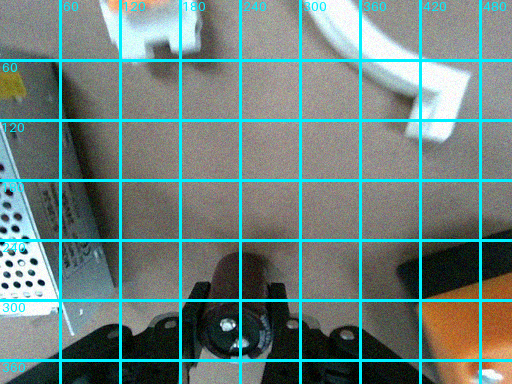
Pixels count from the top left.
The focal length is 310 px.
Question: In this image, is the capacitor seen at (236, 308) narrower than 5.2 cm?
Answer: yes

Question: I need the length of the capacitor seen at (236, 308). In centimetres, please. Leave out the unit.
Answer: 5.3

